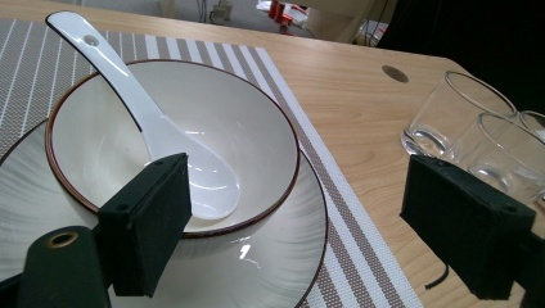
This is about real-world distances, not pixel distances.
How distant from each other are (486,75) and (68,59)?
1.438m

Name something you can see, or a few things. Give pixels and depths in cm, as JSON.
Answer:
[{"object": "striped mat", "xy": [350, 212], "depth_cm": 22.8}, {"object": "plate", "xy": [270, 263], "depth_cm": 17.3}]

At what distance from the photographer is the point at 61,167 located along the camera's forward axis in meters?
0.105

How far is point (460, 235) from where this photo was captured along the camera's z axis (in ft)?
0.242

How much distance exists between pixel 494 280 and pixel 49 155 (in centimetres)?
14.5

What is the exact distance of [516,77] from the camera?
3.501ft

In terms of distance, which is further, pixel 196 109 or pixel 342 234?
pixel 342 234

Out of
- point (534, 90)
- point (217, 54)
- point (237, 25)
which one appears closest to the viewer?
point (217, 54)

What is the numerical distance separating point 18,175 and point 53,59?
0.499 feet

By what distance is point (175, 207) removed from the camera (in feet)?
0.275

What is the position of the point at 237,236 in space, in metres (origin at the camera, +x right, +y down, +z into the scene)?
(-0.014, 0.034, 0.114)

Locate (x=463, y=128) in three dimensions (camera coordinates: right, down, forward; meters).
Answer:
(0.181, -0.024, 0.263)

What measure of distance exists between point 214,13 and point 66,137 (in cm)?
203.5

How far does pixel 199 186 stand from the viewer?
0.168m

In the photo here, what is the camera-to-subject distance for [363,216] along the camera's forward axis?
0.754 ft

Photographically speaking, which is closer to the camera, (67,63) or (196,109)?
(196,109)

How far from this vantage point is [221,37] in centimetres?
36.6

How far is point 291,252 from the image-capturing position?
172mm
